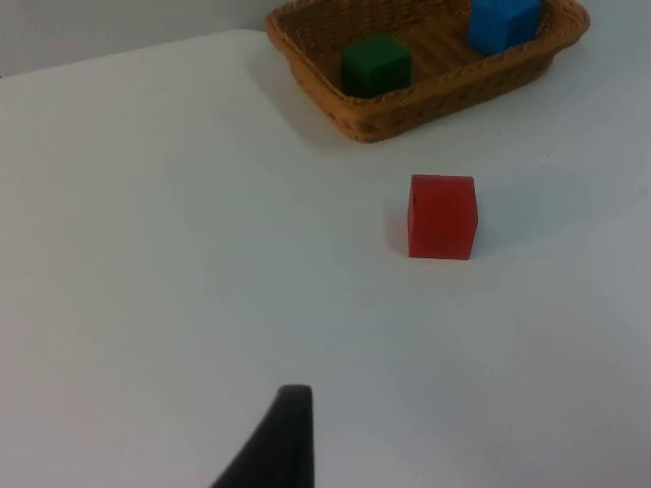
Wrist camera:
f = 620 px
between pixel <40, 260> and the basket at <428, 106> which is further from camera the basket at <428, 106>
I want to know how far pixel <212, 161> is from the camera. [mm] roughly 588 millimeters
need distance pixel <212, 161> to the basket at <428, 106>
[mm] roughly 210 millimeters
Q: distance between the red cube at <440, 218> and pixel <483, 459>? [mm] roughly 174 millimeters
How far off is the red cube at <440, 218> from whoever took this picture? [mm] roughly 473 millimeters
What's the spatial distance between pixel <40, 260> and pixel <244, 343>? [mm] roughly 189 millimeters
